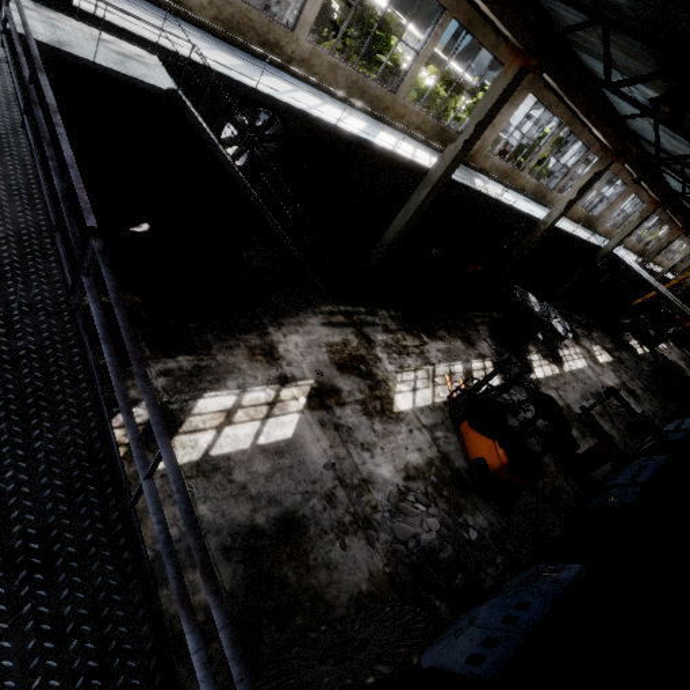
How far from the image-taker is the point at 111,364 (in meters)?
2.23

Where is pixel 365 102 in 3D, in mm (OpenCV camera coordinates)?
(666, -7549, 13091)

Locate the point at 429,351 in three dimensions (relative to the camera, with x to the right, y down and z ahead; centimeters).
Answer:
(272, 19, 1378)

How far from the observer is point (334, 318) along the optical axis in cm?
1211

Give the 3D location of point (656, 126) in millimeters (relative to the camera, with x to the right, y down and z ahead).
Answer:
(11784, -8233, 15573)

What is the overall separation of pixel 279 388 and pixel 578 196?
54.2 ft

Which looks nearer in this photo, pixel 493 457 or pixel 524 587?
pixel 524 587

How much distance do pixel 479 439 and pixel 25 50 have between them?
11.2 metres

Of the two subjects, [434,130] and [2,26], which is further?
[434,130]

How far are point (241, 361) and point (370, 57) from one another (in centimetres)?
2703

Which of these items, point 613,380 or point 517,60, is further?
point 613,380

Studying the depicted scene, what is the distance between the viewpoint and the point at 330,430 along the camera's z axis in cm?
912

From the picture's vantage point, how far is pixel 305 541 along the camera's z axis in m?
7.17

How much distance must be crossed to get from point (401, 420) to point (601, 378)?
15889 millimetres

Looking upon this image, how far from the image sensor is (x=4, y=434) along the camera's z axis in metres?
2.15

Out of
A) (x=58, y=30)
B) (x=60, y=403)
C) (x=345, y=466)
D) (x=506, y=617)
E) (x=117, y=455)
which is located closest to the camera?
(x=117, y=455)

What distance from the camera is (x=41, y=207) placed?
327 cm

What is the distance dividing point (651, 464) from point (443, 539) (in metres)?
8.64

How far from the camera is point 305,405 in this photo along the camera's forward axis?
30.3ft

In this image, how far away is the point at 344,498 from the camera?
26.7 ft

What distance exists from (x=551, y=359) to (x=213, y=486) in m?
16.9

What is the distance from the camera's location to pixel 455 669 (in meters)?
5.57

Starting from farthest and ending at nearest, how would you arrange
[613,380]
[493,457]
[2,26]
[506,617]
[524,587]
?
[613,380] > [493,457] > [524,587] > [506,617] > [2,26]
